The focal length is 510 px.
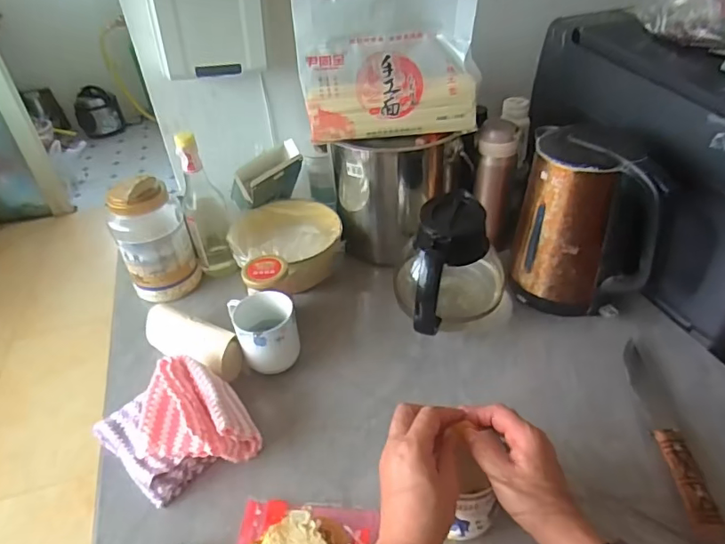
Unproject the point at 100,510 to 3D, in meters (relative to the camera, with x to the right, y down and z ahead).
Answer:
(-0.284, 0.259, 0.550)

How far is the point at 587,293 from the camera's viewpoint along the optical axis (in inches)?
27.49

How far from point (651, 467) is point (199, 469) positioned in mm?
500

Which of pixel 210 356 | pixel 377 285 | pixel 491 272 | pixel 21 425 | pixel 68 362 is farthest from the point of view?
pixel 68 362

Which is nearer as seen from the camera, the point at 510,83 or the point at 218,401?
the point at 218,401

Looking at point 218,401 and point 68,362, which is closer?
point 218,401

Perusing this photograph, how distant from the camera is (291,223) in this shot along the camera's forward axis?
33.70 inches

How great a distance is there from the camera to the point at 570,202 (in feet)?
2.09

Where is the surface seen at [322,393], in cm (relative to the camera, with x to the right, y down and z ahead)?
(-5.3, 16.0, 67.3)

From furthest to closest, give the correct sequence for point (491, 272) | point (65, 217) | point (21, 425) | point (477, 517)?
point (65, 217), point (21, 425), point (491, 272), point (477, 517)

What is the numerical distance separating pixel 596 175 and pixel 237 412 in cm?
50.6

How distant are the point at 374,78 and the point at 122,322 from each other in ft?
1.68

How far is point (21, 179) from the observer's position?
6.641ft

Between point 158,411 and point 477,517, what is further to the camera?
point 158,411

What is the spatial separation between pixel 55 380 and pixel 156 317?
37.09 inches

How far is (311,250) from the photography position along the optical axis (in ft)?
2.45

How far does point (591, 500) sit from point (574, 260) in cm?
28.5

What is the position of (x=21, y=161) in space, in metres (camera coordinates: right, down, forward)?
(-1.352, -0.440, 1.987)

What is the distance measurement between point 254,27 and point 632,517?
0.81 metres

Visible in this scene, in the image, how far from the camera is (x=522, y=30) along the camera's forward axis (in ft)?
3.26

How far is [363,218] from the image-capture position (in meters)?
0.82

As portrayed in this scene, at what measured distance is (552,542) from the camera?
0.40 metres

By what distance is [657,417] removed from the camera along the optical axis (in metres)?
0.59
